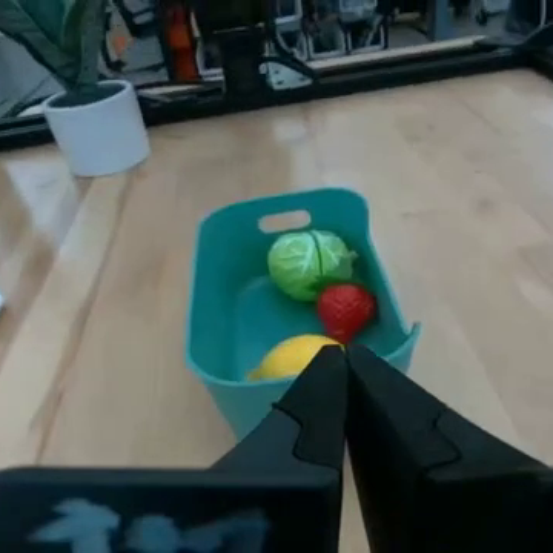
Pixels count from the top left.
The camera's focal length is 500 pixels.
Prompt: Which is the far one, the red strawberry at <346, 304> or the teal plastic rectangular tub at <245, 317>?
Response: teal plastic rectangular tub

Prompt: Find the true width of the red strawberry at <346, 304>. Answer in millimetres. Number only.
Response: 31

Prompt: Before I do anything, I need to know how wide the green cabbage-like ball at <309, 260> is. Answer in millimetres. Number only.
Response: 51

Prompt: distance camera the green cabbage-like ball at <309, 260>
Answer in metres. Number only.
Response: 0.293

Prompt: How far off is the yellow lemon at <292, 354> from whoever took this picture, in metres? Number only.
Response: 0.229

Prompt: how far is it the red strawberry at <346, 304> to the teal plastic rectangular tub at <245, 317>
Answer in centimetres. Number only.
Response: 7.4

